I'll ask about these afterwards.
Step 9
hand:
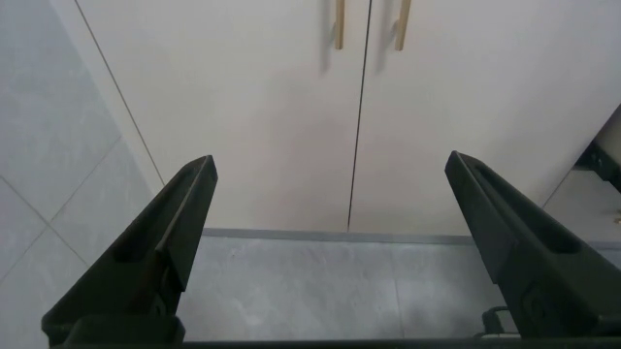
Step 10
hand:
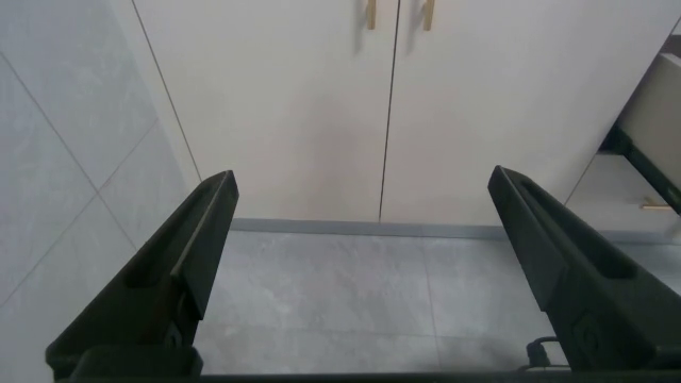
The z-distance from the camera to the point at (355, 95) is 24.3 inches.
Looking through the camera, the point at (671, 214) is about 31.0 inches away.
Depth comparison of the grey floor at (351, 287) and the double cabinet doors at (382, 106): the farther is the grey floor.
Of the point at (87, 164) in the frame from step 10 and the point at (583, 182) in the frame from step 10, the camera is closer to the point at (87, 164) in the frame from step 10.
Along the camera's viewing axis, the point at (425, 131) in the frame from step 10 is 26.0 inches out.
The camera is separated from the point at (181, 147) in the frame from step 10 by 28.4 inches.
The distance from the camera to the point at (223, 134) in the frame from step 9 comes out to 22.8 inches.
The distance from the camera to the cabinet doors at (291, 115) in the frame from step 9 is 21.4 inches.
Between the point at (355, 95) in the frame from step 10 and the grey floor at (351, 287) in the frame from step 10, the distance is 18.9 inches.
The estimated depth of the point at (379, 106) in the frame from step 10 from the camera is 24.8 inches.
